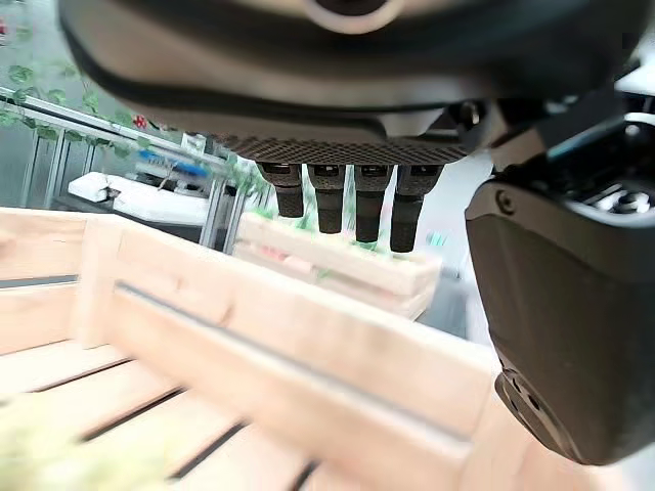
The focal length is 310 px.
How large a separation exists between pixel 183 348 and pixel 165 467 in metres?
0.120

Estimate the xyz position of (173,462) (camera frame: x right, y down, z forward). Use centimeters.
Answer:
(-10.4, 12.7, 19.1)

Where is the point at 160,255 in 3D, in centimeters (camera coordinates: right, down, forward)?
(-17.7, -0.2, 30.2)

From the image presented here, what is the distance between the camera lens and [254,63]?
44 millimetres

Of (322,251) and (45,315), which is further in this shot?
(322,251)

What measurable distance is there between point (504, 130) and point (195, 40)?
0.051 m

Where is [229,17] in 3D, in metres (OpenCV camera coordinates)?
(-0.014, -0.030, 0.039)

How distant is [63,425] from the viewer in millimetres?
198

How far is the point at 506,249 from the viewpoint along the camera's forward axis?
0.067 metres

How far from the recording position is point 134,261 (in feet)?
1.020

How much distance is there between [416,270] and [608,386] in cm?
46.3

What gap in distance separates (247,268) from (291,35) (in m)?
0.244

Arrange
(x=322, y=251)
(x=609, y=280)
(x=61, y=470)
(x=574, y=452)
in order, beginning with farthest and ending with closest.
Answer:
(x=322, y=251) → (x=61, y=470) → (x=574, y=452) → (x=609, y=280)

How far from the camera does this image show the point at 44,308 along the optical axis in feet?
0.949

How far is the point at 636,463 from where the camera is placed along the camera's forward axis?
0.103m

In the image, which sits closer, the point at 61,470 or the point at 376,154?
the point at 376,154

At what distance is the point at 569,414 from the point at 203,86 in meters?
0.099

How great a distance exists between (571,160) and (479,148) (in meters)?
0.016

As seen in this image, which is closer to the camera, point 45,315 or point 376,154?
point 376,154

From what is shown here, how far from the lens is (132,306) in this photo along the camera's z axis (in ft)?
1.027

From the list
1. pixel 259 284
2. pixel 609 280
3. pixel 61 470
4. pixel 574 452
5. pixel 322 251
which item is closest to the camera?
pixel 609 280

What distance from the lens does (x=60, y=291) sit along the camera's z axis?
0.973 ft

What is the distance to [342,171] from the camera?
0.131 meters
